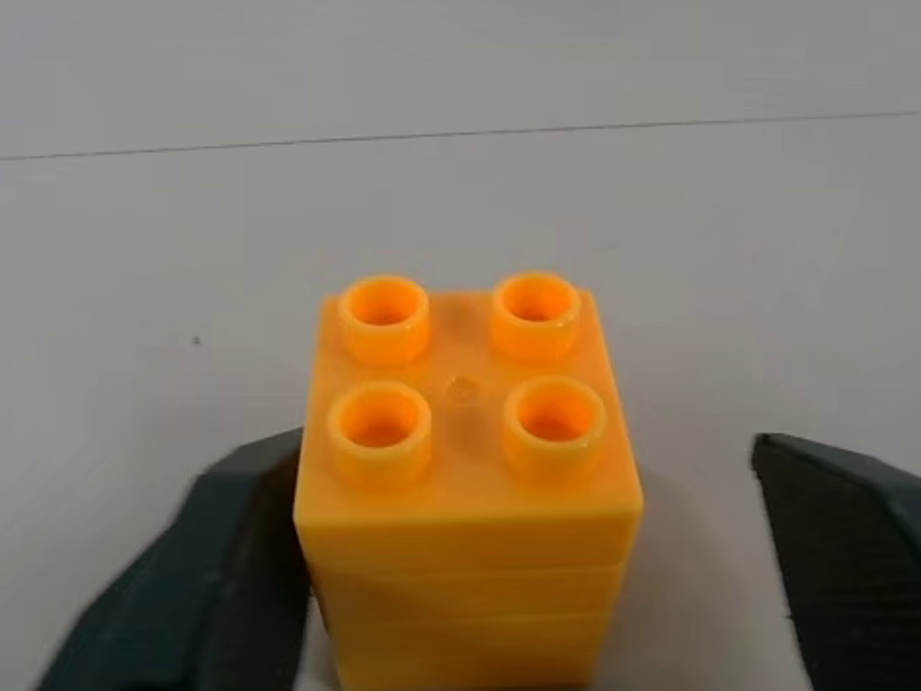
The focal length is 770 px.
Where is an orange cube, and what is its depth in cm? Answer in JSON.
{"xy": [469, 494], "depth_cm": 7.3}
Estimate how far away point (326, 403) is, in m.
0.08
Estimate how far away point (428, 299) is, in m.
0.09
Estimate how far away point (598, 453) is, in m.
0.07
